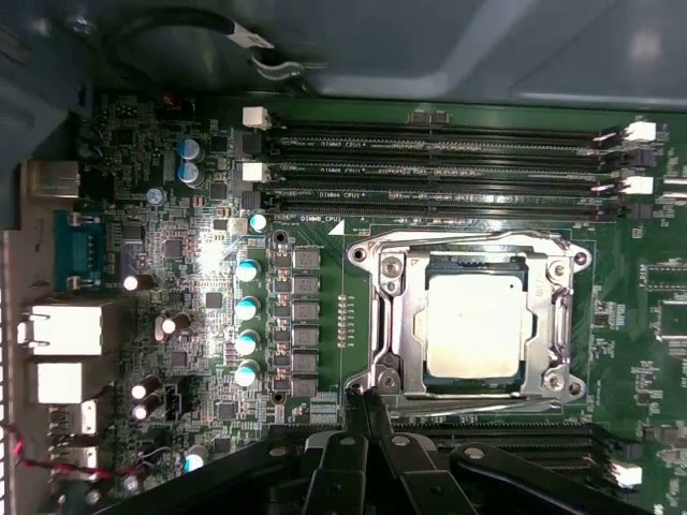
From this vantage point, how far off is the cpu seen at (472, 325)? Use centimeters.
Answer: 17.3 cm
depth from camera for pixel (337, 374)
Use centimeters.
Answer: 18.0 cm
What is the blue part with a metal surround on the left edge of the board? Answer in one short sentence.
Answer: It is a port connector.
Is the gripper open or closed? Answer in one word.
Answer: Closed
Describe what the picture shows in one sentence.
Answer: A black robotic gripper reaches over a green computer motherboard with a processor held in a metal frame, memory slots above and below it, and ports along the left side.
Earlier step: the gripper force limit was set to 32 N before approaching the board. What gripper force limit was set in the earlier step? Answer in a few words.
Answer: 32 N
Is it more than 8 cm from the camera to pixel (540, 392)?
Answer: yes
